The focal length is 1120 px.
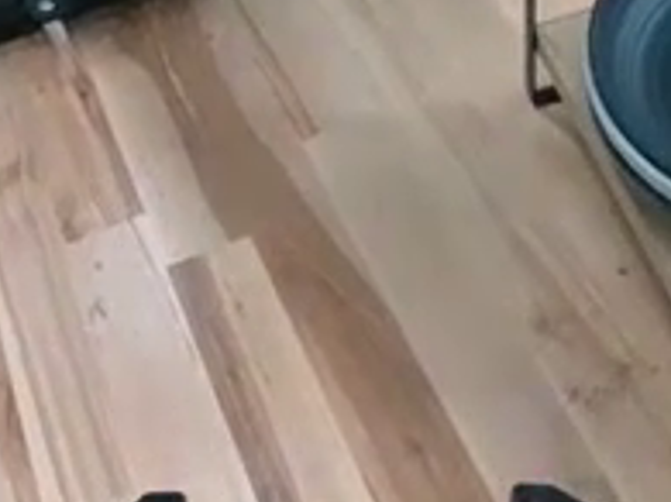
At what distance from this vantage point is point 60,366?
52.0 centimetres

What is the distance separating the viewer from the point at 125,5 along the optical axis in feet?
2.276

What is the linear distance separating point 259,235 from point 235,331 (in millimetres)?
60

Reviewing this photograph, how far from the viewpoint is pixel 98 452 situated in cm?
48.5

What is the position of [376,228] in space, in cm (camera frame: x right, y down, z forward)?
(1.9, -1.0, 54.8)

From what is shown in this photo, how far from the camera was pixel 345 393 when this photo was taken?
19.25 inches

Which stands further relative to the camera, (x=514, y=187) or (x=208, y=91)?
(x=208, y=91)

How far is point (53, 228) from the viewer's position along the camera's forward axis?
579 mm

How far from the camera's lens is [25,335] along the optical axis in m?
0.535

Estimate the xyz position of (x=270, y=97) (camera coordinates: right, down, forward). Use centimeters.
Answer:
(-3.7, -8.3, 61.9)

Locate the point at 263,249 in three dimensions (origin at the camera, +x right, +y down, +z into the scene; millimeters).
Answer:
(-37, 0, 549)

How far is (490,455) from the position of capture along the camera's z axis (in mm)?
460

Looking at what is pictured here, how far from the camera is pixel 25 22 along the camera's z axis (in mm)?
685

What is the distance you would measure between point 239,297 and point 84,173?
131 mm

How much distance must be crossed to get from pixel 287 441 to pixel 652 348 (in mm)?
160

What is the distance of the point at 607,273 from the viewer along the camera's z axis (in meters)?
0.512

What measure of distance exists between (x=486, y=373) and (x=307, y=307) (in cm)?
9.0

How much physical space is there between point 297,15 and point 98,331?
0.778 ft

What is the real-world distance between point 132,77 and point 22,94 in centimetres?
6.7
